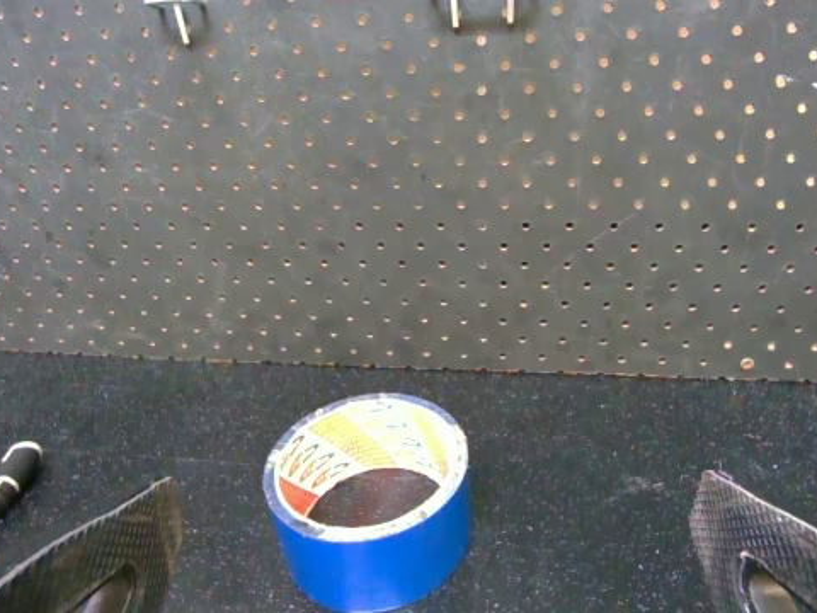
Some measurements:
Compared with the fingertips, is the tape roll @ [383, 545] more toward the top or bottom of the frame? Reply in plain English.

The tape roll @ [383, 545] is nearer the bottom of the frame than the fingertips.

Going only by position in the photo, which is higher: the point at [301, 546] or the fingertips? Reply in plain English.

The fingertips are higher in the photo.

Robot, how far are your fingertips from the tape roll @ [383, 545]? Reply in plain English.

14.3 centimetres away.

